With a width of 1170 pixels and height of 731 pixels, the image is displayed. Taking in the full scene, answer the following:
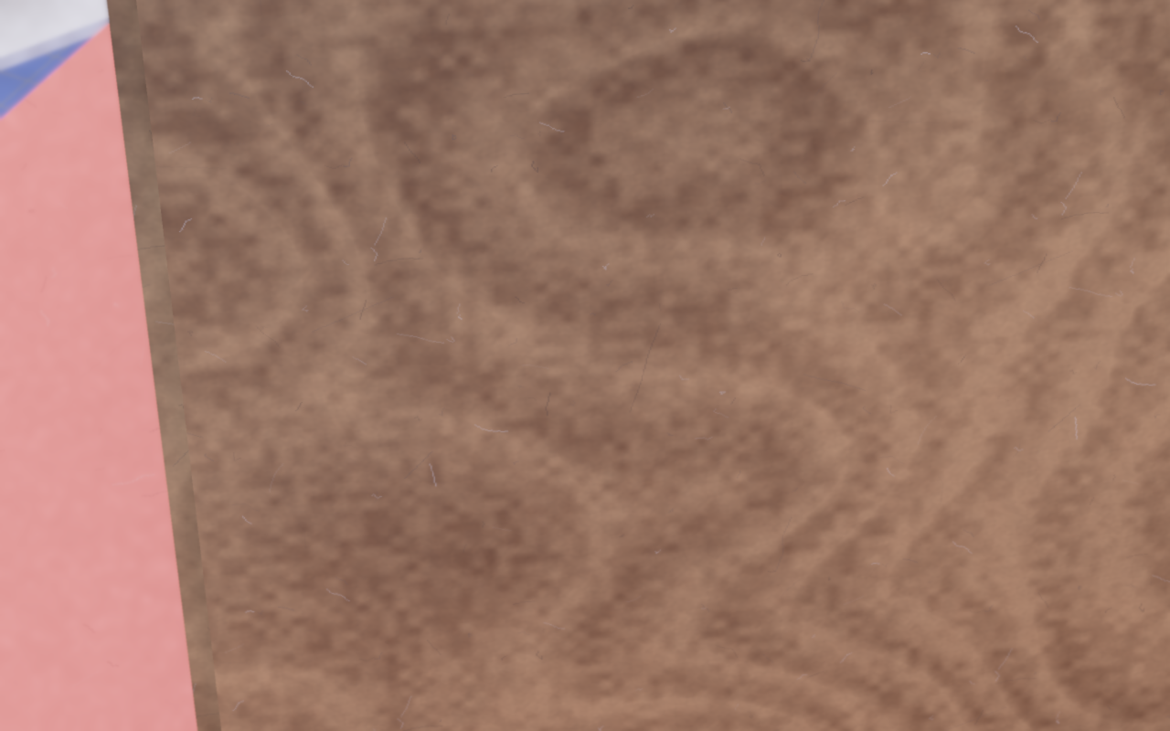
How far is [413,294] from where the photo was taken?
1.104ft

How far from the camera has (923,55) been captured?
322 millimetres

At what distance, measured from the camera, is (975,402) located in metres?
0.357

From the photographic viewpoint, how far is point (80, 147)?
0.611 metres

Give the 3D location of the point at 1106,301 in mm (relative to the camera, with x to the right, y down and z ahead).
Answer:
(62, -8, 349)

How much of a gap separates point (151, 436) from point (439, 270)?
0.221 metres

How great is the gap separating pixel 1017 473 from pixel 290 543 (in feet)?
0.296

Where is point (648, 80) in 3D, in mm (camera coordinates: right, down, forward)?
(7, -31, 320)

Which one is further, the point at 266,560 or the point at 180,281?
the point at 266,560

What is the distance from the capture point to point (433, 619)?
0.372 metres

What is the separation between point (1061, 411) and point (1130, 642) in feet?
0.148

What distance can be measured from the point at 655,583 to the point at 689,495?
1.5 centimetres

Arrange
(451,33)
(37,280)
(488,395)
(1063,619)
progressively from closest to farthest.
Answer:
(451,33) → (488,395) → (1063,619) → (37,280)

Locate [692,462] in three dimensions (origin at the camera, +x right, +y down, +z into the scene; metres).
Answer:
(0.013, 0.012, 0.359)

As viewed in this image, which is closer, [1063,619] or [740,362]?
[740,362]

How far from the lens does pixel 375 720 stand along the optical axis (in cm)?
38.3

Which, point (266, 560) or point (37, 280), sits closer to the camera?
point (266, 560)

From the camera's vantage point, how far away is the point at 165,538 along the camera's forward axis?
52.5 centimetres

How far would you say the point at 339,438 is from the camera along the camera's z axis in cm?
35.0

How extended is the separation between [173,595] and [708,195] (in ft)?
0.691

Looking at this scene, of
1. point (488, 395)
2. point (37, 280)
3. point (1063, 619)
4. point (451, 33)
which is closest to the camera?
point (451, 33)

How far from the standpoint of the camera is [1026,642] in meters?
0.387
